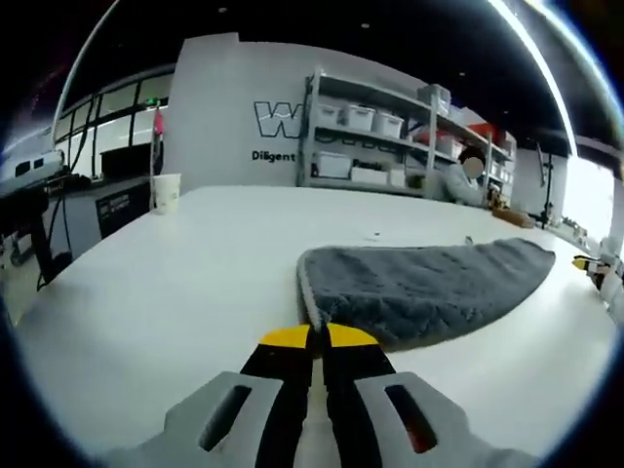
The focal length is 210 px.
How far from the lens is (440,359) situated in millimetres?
104

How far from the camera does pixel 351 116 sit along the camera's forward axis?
5.895 feet

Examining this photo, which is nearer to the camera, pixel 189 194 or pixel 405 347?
pixel 405 347

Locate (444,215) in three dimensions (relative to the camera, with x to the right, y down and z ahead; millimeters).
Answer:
(458, -64, 635)

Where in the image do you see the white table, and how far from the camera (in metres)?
[195,283], 0.168 metres

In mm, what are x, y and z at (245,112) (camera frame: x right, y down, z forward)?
(-839, -1437, 2044)

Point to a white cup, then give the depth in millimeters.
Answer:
(166,191), 345 millimeters

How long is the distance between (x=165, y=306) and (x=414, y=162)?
3.265m

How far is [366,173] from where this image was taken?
7.346 feet

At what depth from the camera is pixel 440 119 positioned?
7.116 ft

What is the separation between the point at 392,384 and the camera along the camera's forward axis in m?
0.058

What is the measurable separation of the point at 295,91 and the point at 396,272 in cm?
264.8

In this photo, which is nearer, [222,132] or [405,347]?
[405,347]

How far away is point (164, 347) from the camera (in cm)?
9.2

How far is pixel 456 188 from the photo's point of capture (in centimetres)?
125.2

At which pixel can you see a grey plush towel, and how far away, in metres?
(429, 283), 0.177 metres

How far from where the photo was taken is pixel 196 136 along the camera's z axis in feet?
6.323

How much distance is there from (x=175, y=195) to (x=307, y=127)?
2.158 meters

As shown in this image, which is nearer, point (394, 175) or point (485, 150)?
point (394, 175)

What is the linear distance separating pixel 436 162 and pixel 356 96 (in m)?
1.610
